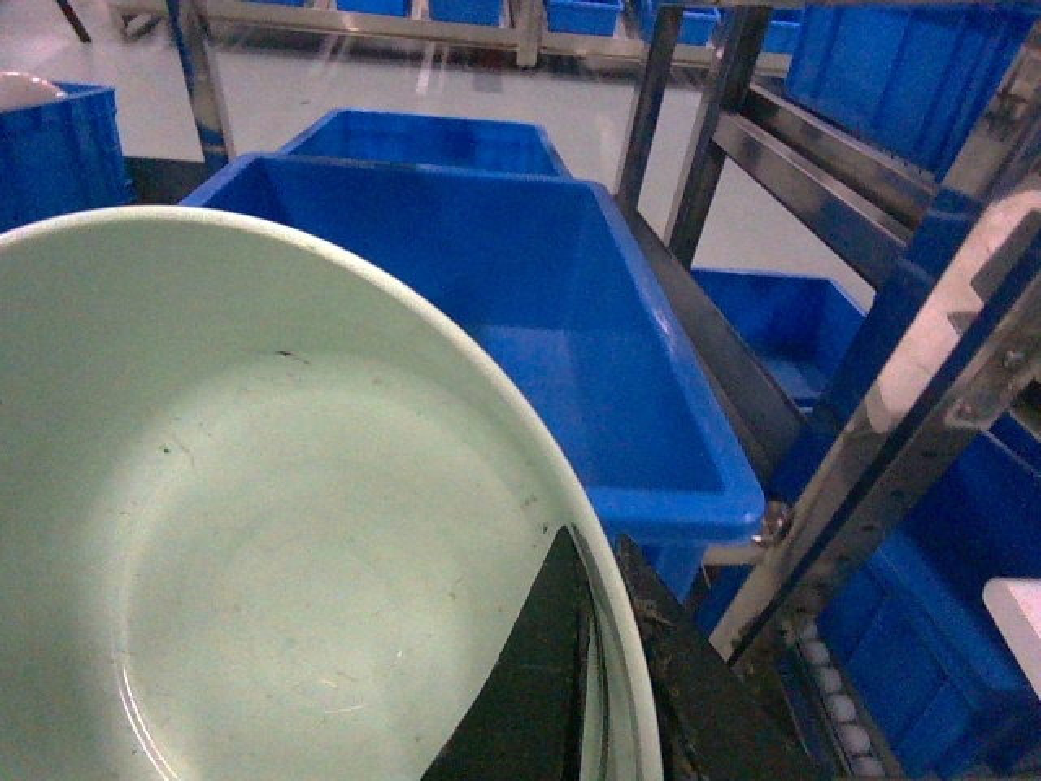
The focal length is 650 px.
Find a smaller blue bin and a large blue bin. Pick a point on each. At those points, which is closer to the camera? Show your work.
Smaller blue bin: at (348, 134), depth ≈ 101.5 cm
Large blue bin: at (576, 264), depth ≈ 69.8 cm
Compare the depths: 69.8 < 101.5
Closer: large blue bin
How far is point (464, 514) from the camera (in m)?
0.104
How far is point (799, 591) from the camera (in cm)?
65.1
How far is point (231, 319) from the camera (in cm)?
9.7
